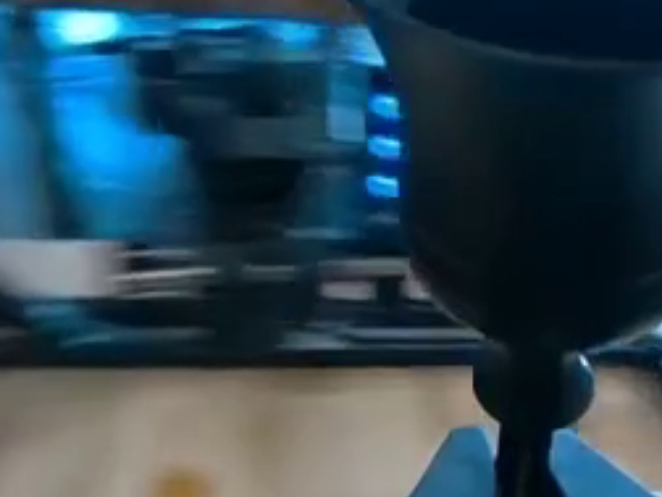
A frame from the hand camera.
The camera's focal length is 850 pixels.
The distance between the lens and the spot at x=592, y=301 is 3 in.
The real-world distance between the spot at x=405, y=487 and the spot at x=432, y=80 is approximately 24 in.
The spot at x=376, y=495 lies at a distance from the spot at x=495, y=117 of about 24 in.
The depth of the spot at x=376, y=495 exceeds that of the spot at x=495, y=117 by 22 in.
